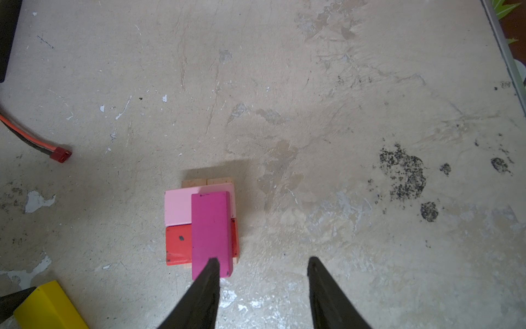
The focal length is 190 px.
For the fingers to line up with the yellow brick at 49,309, the hand should shift 18.4cm to the left.
From the fingertips, the distance to the red brick at 177,244 comes to 9.5cm.
Straight-line range from the fingertips to the magenta brick at 210,230: 6.4cm.
The pink brick at 177,207 sits 10.1cm from the gripper's fingertips.
The axial distance from the jaws to the yellow brick at 49,309 is 3.1cm.
